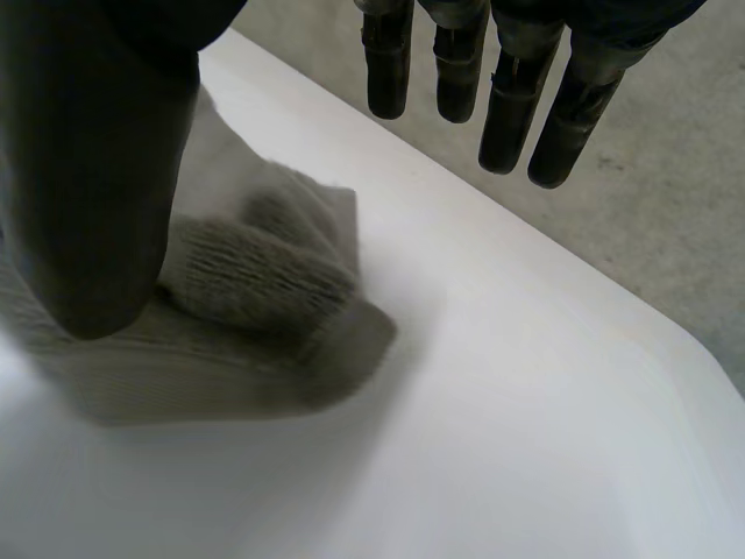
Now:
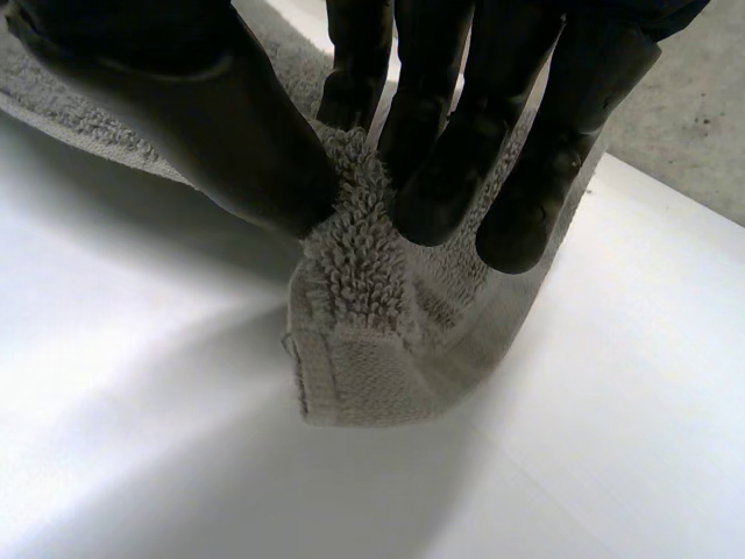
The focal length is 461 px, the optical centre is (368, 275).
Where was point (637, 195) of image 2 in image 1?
[385, 161]
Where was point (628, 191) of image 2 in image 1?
[377, 157]
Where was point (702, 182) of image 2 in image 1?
[446, 147]
